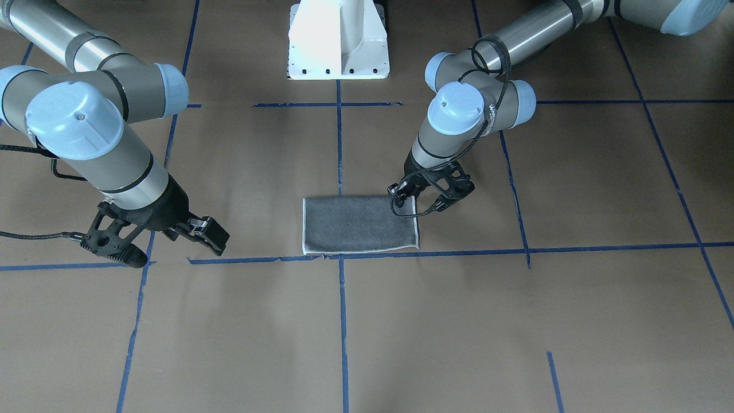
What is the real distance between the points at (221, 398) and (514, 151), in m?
0.83
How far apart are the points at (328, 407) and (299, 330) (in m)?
0.15
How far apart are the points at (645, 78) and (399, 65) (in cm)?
66.7
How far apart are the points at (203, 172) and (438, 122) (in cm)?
56.7
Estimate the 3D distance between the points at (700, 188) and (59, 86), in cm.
123.4
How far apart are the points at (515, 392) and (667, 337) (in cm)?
34.0
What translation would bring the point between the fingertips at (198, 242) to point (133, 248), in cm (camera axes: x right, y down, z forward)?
-0.5, -0.8, -17.6
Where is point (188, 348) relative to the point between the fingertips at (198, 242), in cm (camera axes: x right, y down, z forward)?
-5.4, 20.7, 8.2
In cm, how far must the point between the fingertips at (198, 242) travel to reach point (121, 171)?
24.3
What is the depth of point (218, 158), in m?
0.92
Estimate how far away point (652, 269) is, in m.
0.85
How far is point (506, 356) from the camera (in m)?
0.77
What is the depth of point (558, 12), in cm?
74.1
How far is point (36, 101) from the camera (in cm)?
39.6
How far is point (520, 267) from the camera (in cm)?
84.4
